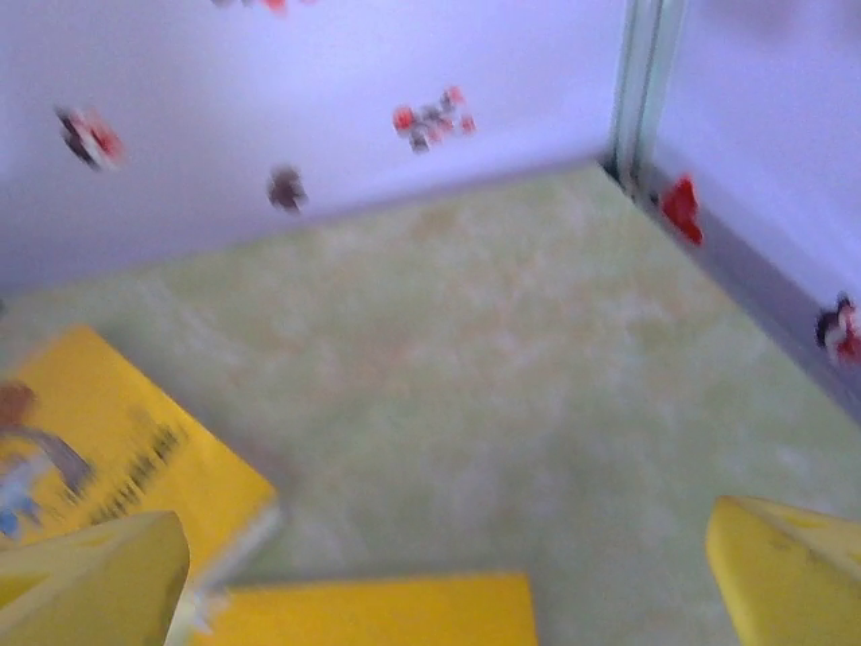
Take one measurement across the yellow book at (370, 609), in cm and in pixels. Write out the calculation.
True size ≈ 13.5 cm
Endpoints: (211, 609), (532, 609)
Size in the image = 532 − 211 = 321 px
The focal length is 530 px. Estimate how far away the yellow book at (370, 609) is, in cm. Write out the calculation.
Depth = focal length × true size ÷ size in the image = 530 × 13.5 ÷ 321 = 22.3 cm
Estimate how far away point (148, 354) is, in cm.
35.6
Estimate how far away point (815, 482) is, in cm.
24.8
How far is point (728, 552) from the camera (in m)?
0.087
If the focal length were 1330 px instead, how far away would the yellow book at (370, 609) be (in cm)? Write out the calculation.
Depth = focal length × true size ÷ size in the image = 1330 × 13.5 ÷ 321 = 55.9 cm
